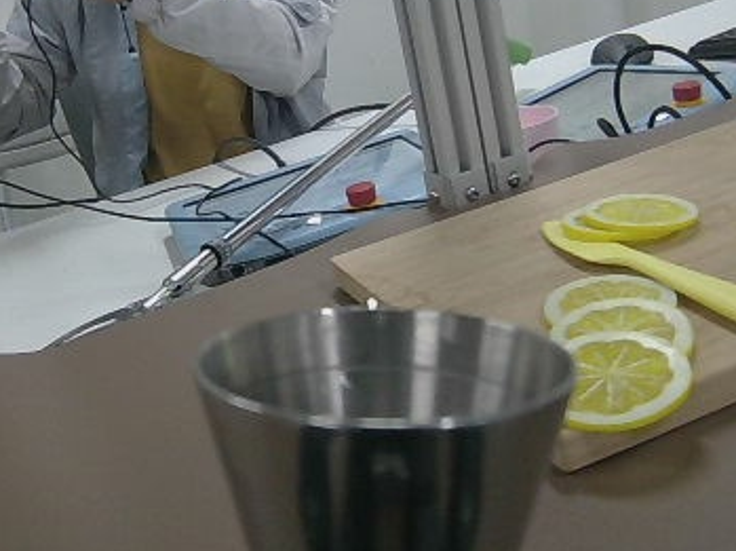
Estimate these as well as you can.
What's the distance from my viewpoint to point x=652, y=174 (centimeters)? 60.2 cm
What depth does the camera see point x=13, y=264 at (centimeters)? 107.8 cm
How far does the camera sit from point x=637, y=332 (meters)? 0.410 m
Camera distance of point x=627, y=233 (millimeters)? 507 mm
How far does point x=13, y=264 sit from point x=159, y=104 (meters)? 0.424 m
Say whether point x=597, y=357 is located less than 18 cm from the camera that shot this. No
